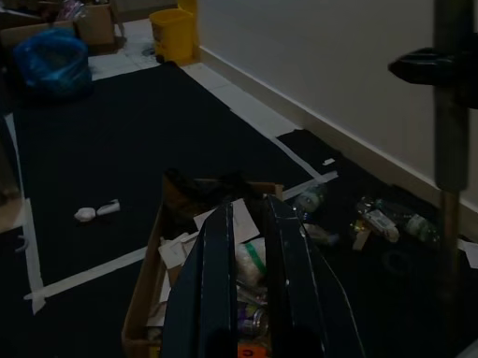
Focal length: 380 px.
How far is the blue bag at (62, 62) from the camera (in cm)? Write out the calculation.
Real span ≈ 21.7 cm
Endpoints: (23, 76), (87, 54)
Apparent span = √((87 − 23)² + (76 − 54)²) = 68 px
Depth = focal length × real span ÷ apparent span = 380 × 21.7 ÷ 68 = 121.3 cm
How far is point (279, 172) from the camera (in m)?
1.016
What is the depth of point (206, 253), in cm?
8.6
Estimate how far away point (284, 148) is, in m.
1.111
